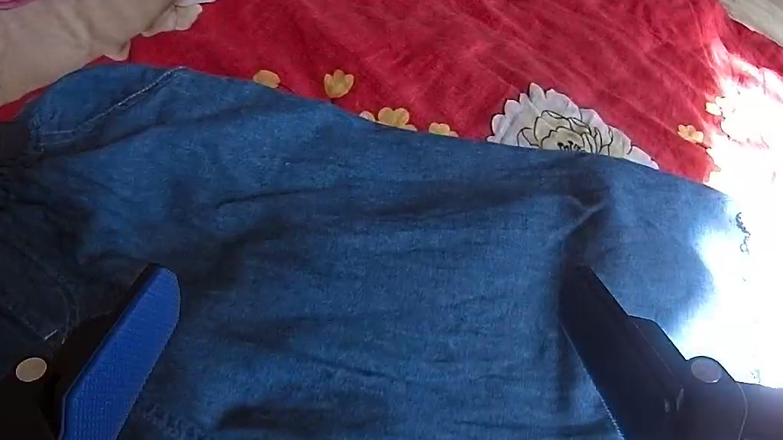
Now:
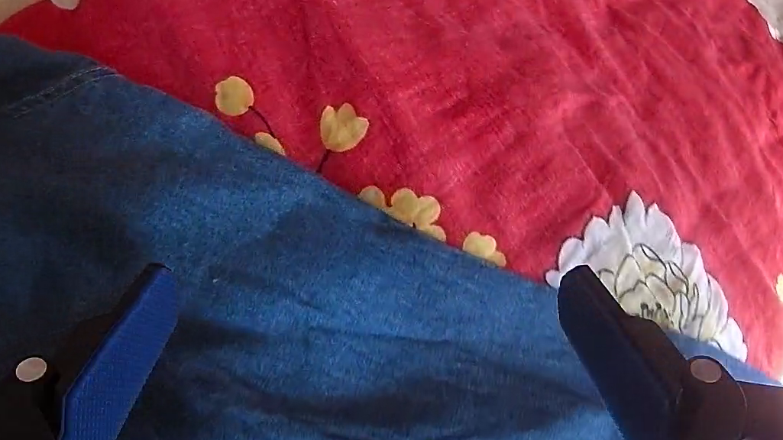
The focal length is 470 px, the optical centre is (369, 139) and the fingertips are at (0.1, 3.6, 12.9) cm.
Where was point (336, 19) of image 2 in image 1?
[319, 25]
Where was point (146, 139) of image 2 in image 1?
[226, 102]
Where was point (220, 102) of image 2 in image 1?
[260, 83]
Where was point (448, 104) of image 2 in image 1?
[399, 59]
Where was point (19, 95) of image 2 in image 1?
[125, 97]
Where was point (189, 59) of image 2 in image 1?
[229, 67]
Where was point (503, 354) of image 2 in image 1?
[470, 182]
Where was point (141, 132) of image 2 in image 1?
[222, 99]
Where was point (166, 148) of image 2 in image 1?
[240, 104]
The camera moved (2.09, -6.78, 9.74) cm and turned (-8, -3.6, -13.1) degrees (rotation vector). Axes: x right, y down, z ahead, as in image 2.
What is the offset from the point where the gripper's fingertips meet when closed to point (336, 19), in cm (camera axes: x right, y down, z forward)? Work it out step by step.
Same point in image 1: (319, 25)
Lens distortion: small
Without the rotation = (319, 25) rotated by (8, 3.6, 13.1) degrees = (383, -52)
Disparity in y = -52 − 19 = -71 px
Pixels from centre = -52 − 139 = -191 px
Depth = (focal length × move down − pixels from centre × move ahead) / disparity = (470 × (-6.78) − (-191) × 9.74) / (-71) = (-3186.6 − (-1860.34)) / (-71) = -1326.26 / (-71) = 18.7 cm
Right of the camera = (x − centre x) × depth / focal length = (336 − 369) × 18.7 / 470 = -1.3 cm
Down from the camera = (y − centre y) × depth / focal length = (19 − 139) × 18.7 / 470 = -4.8 cm
From the fingertips = (right, down, depth) − fingertips = (-1.3, -4.8, 18.7) − (0.1, 3.6, 12.9) = (-1.4, -8.4, 5.8) cm
Between the fingers? no
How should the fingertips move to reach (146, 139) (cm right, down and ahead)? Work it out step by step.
Same point in image 1: (226, 102)
Lens distortion: large, but it mostly cancels out here
Without the rotation = (226, 102) rotated by (8, 3.6, 13.1) degrees = (274, 8)
Disparity in y = 8 − 139 = -131 px
Pixels from centre = 8 − 139 = -131 px
Depth = (focal length × move down − pixels from centre × move ahead) / disparity = (470 × (-6.78) − (-131) × 9.74) / (-131) = (-3186.6 − (-1275.94)) / (-131) = -1910.66 / (-131) = 14.6 cm
Right of the camera ≈ -7.5 cm
Down from the camera ≈ 0.0 cm
From the fingertips = (right, down, depth) − fingertips = (-7.5, 0.0, 14.6) − (0.1, 3.6, 12.9) = (-7.6, -3.6, 1.7) cm
Between the fingers? no
